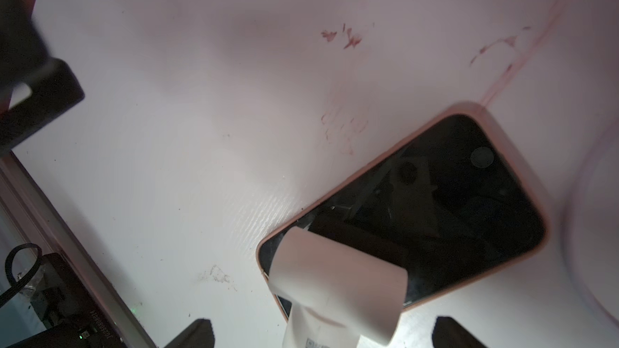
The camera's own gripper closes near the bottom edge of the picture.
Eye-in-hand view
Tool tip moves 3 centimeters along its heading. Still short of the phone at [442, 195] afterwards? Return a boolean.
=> True
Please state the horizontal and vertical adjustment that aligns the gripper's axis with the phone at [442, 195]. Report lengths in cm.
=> right 6.2, then up 3.5
